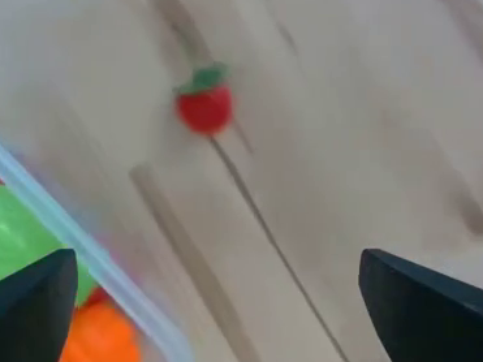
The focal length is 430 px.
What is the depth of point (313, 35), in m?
0.20
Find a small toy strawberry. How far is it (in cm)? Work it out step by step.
Pixel: (202, 97)
Opposite edges: (176, 106), (231, 95)
Span in pixels = √((231 − 176)² + (106 − 95)²) = 56 px
True span ≈ 2.6 cm
Distance from the camera = focal length × true span ÷ span in pixels = 430 × 2.6 ÷ 56 = 20.0 cm
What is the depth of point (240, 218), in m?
0.21
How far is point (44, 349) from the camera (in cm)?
8.6
